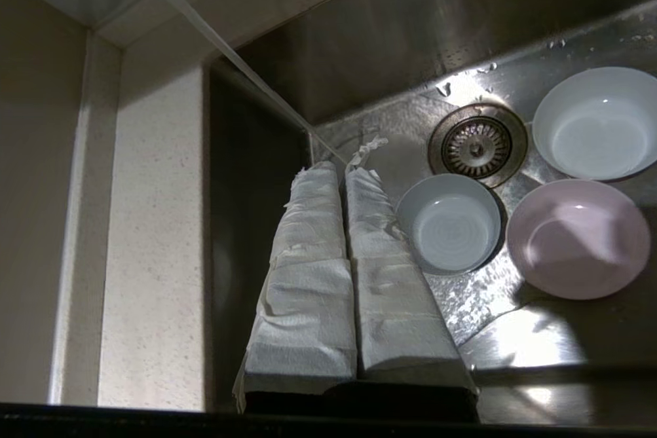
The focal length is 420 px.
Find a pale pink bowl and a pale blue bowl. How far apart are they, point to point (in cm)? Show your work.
Pale pink bowl: at (579, 238), depth: about 42.8 cm
Pale blue bowl: at (450, 222), depth: about 51.1 cm
Gap across the image: about 10.3 cm
Depth gap = 51.1 - 42.8 = 8.3 cm
Straight-line distance = sqrt(gap across the image^2 + depth gap^2) = sqrt(10.3^2 + 8.3^2) = 13.2 cm
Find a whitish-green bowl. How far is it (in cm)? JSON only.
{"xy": [605, 124], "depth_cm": 44.6}
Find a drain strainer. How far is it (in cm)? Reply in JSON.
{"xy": [477, 145], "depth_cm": 51.9}
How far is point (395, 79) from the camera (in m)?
0.556
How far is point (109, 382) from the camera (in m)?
0.461
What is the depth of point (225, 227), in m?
0.461
